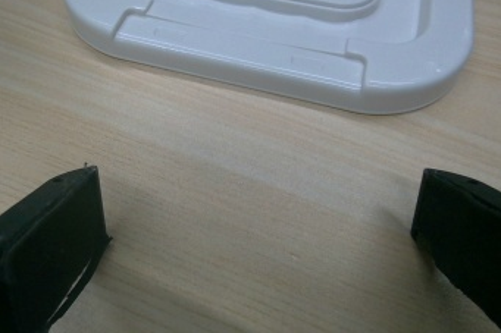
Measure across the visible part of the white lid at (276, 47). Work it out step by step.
Real size ≈ 14.1 cm
Edge pixels: (96, 47), (470, 47)
Apparent size = 470 − 96 = 374 px
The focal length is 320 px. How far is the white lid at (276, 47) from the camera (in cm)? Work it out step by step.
Distance from the camera = focal length × real size / apparent size = 320 × 14.1 / 374 = 12.1 cm
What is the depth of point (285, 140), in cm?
11.2
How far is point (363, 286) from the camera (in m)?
0.089
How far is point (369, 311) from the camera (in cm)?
8.6
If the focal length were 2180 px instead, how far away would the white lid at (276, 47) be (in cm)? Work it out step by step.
Distance from the camera = focal length × real size / apparent size = 2180 × 14.1 / 374 = 82.2 cm
